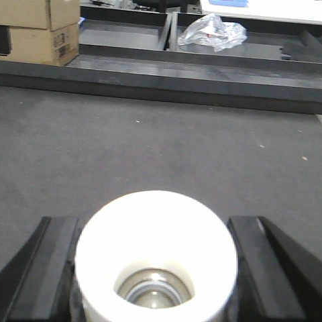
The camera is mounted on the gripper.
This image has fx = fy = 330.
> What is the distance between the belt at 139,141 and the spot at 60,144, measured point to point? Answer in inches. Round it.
Approx. 7 in
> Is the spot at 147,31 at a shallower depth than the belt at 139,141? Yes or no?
No
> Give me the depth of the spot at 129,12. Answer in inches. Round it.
Approx. 73 in
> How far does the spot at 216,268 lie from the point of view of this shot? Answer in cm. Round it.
Approx. 10 cm
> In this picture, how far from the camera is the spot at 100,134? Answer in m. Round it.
Approx. 0.79 m
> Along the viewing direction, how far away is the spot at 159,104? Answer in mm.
Approx. 928 mm
